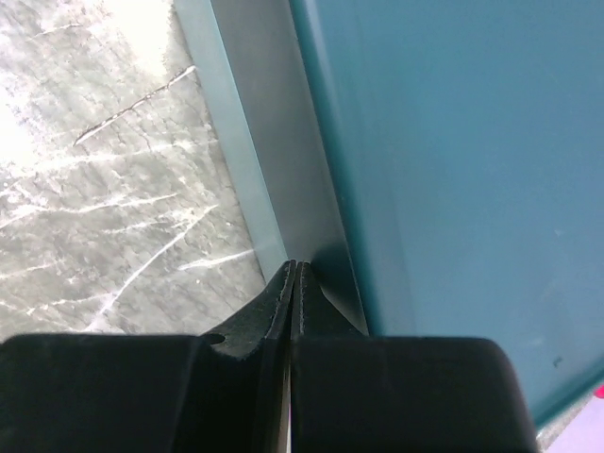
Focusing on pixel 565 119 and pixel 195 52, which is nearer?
pixel 565 119

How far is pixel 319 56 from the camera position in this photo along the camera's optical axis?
11.1 centimetres

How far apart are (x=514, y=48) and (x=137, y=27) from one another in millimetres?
196

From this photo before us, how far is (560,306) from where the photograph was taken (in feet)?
0.653

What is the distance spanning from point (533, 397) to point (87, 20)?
315 mm

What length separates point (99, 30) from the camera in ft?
0.668

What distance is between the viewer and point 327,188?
4.93 inches

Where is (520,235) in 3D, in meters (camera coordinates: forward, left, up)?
(0.175, -0.100, -0.005)

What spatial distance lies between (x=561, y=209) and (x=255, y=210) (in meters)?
0.179

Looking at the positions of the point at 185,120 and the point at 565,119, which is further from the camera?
the point at 185,120

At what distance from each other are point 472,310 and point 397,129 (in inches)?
3.66

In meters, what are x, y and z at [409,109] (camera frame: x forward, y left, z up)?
(0.131, -0.035, 0.040)

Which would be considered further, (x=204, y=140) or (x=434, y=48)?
(x=204, y=140)

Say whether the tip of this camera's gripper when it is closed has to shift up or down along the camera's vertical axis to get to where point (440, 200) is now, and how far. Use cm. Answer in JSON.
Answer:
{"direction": "up", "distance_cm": 2.8}

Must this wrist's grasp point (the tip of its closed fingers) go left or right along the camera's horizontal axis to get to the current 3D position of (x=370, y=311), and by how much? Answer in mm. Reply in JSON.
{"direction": "right", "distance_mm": 28}

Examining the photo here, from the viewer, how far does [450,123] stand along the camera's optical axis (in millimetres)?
141

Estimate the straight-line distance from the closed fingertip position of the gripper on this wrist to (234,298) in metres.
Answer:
0.132

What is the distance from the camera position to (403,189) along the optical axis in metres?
0.136

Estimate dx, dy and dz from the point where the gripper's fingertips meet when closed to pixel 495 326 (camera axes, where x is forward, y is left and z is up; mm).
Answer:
(29, -96, -31)

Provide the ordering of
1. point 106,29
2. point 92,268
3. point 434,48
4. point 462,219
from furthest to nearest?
point 92,268 > point 106,29 > point 462,219 > point 434,48

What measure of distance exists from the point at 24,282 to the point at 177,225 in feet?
0.301

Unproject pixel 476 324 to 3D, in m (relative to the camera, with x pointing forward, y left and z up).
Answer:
(0.171, -0.077, -0.046)

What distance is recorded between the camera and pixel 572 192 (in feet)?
0.612

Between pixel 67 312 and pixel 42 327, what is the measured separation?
0.016 meters

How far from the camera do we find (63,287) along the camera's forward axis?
22.3cm

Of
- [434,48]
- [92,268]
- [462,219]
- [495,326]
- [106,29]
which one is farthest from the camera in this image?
[92,268]

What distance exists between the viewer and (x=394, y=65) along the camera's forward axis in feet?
0.408
